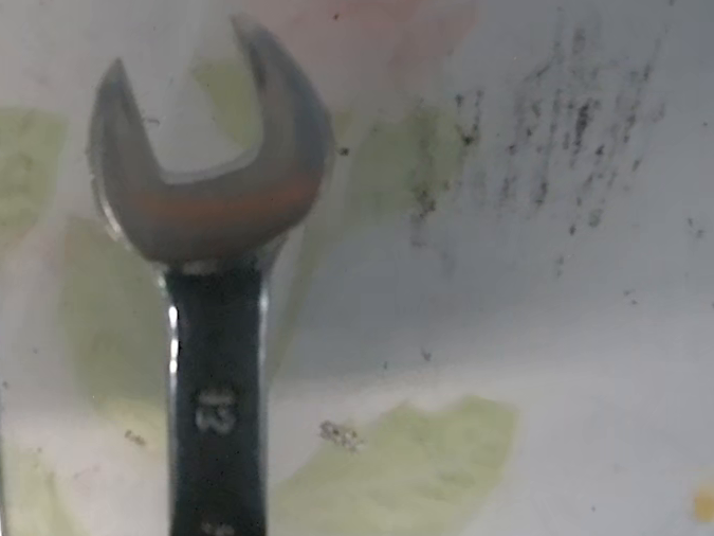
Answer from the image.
Please report the distance between the lens and pixel [409, 341]. In metres, please.
0.149
Distance of pixel [127, 307] from the lens? In metres, please.
0.129
In this image, is pixel [249, 382] over 0.042 m away from the camera? Reply YES or NO.
YES
